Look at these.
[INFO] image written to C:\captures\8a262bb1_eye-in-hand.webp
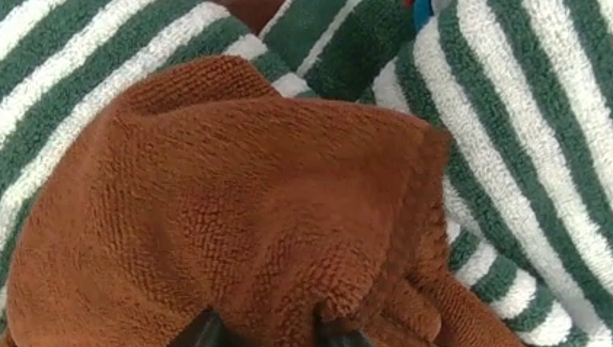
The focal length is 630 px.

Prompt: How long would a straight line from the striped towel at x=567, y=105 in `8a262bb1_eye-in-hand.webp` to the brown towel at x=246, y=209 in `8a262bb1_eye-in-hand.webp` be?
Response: 98 millimetres.

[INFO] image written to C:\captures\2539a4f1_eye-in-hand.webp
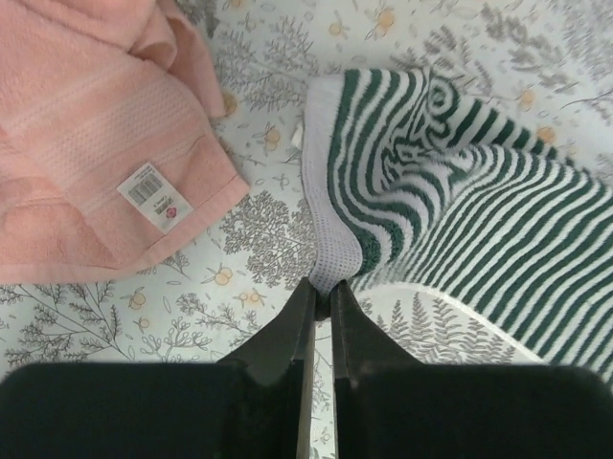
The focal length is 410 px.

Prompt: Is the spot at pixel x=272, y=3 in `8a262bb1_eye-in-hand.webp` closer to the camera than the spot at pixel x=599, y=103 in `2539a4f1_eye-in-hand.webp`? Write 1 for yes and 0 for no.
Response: 1

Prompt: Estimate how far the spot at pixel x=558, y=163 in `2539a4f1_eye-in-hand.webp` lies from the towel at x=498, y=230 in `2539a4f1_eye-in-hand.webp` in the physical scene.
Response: 80 millimetres.

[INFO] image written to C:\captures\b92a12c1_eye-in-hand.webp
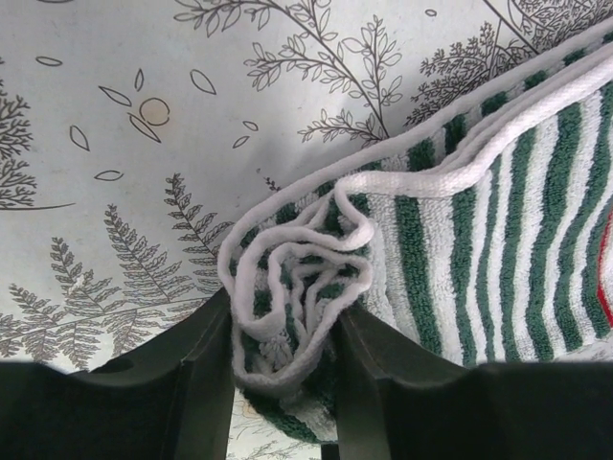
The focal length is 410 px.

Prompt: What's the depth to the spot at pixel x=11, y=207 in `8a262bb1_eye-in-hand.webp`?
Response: 189 millimetres.

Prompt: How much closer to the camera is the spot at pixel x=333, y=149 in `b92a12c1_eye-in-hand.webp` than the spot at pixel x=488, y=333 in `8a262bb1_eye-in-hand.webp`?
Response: 57 millimetres.

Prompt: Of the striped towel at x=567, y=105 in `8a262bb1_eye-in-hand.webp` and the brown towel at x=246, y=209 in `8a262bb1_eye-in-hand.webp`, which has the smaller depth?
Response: The brown towel.

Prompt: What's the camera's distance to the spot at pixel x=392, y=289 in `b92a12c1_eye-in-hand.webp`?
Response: 150 millimetres.

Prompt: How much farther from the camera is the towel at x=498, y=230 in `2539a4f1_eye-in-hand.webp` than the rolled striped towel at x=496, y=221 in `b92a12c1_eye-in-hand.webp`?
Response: 199 millimetres.

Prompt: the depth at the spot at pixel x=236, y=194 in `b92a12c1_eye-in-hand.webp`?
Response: 127 millimetres.

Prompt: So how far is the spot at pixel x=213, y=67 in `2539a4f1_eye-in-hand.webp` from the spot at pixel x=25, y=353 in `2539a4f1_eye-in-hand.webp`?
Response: 262 millimetres.

